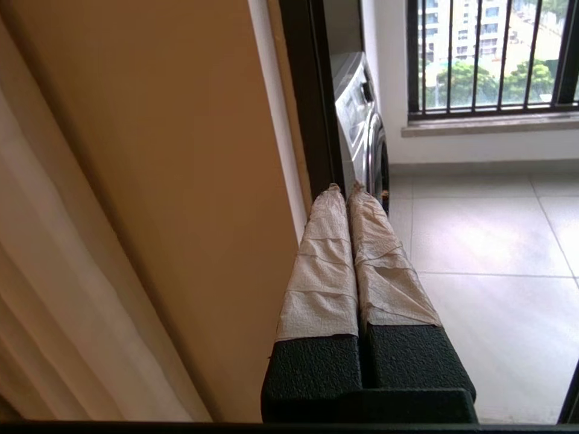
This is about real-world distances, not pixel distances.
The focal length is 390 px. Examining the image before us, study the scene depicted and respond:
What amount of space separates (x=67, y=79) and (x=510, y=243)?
5.084ft

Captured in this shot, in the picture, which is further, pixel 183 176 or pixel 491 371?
pixel 491 371

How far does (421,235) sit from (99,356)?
54.34 inches

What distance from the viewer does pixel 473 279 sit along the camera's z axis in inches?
55.33

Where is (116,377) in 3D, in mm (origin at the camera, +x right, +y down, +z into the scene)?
(-255, 237, 589)

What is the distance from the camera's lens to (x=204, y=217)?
1.890 ft

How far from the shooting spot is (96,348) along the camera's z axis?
56.1 centimetres

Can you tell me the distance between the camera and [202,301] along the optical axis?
66.5 centimetres

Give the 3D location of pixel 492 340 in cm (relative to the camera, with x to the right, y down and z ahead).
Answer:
(64.2, 39.2, 120.1)

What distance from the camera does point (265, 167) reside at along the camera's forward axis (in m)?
0.520

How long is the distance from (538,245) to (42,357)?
5.251 ft

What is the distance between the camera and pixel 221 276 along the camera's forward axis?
63.0cm

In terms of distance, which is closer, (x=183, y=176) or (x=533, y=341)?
(x=183, y=176)

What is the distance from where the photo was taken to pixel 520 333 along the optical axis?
1.205m

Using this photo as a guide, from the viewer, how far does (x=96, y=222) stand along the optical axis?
0.568 metres

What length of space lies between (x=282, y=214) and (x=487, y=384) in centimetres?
93.4

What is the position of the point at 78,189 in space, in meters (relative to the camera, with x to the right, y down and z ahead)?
(-0.283, -0.037, 0.543)

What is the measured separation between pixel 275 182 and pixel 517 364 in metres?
1.042

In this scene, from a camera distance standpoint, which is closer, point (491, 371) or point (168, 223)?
point (168, 223)

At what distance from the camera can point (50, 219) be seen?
19.77 inches

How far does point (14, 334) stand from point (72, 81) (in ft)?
1.050
